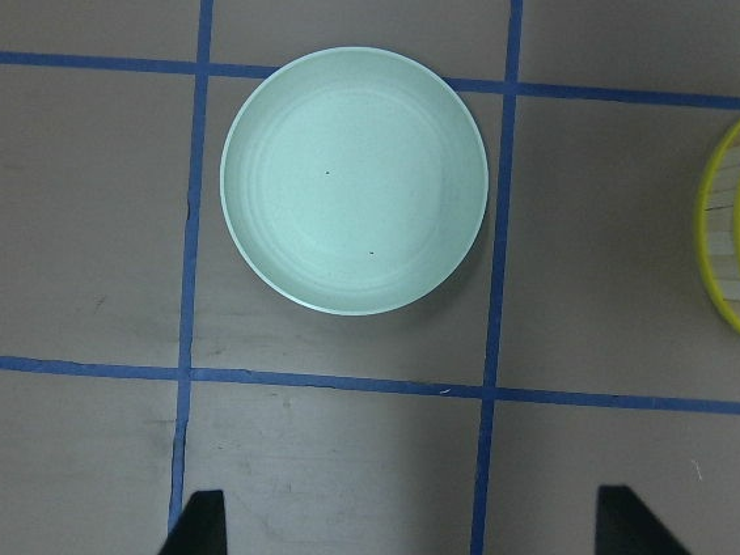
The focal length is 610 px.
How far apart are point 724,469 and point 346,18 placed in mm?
466

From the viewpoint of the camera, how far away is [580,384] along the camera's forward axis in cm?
48.1

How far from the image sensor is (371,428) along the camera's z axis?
48.0 centimetres

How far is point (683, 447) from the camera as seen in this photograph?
48.4 centimetres

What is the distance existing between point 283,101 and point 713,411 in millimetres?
416

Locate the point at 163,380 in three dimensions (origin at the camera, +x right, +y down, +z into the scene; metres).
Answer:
(-0.164, 0.082, 0.478)

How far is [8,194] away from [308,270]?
0.244 metres

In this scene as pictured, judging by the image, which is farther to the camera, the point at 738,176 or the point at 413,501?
the point at 413,501

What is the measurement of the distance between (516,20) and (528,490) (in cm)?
37.0

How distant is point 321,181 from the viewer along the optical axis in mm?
472

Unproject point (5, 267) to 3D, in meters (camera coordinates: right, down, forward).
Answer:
(-0.288, -0.008, 0.474)

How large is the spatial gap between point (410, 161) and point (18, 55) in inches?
12.53

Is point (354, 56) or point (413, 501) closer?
point (354, 56)

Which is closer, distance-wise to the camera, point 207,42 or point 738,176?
point 738,176

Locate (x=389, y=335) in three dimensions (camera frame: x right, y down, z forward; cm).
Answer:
(1.5, 4.6, 47.9)

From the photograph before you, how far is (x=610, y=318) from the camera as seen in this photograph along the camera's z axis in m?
0.481

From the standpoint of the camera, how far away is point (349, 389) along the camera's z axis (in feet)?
1.570

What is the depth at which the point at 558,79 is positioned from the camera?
1.561ft

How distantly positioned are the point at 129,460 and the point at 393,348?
0.228 metres

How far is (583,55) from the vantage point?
0.475 m

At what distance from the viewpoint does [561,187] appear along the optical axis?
47.8 centimetres
